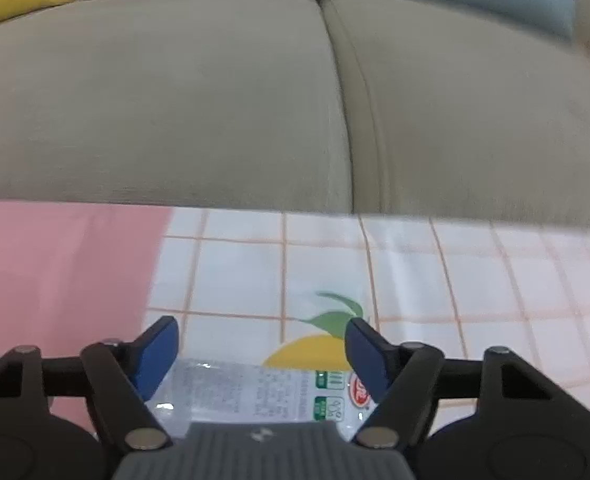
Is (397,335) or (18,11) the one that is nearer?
(397,335)

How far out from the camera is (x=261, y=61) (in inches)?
14.40

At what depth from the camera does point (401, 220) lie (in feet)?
0.812

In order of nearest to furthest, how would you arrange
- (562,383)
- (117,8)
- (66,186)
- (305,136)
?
(562,383)
(66,186)
(305,136)
(117,8)

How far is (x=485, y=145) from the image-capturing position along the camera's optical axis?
311 millimetres

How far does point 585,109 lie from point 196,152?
0.470 metres

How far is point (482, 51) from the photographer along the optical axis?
1.454 ft

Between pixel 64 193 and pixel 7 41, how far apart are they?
38.1cm

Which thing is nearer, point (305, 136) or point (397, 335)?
point (397, 335)

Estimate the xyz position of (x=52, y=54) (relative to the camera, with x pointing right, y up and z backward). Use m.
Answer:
(-0.277, 0.215, -0.357)

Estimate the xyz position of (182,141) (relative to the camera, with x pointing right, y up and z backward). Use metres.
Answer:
(-0.084, 0.074, -0.282)

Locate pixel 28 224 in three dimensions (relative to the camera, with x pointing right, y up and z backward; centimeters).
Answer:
(-17.3, 0.9, -21.6)

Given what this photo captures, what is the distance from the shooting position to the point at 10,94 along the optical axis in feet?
1.013

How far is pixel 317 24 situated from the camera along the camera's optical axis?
468 mm

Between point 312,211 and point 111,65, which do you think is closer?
point 312,211

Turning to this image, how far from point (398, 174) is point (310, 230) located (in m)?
0.100

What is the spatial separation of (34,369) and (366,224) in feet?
0.663

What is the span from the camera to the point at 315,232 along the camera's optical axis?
0.763 feet

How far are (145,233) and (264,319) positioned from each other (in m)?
0.089

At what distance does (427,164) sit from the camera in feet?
0.968

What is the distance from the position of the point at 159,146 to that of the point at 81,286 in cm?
12.8

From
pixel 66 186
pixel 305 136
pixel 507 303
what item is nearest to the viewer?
pixel 507 303

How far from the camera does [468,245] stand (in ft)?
0.778
